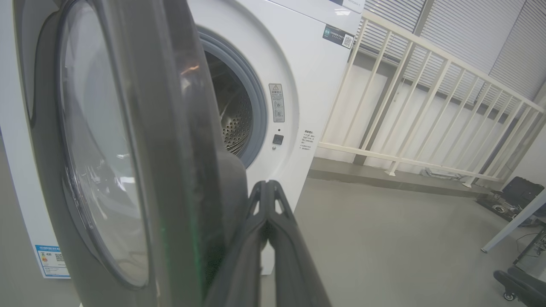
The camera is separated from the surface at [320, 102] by 43.3 cm.
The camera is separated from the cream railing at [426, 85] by 140.6 cm.
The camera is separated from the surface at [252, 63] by 38.6 cm.
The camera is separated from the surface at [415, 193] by 157.5 cm.
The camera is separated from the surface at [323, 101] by 43.3 cm.
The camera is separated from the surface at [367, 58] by 129.9 cm.
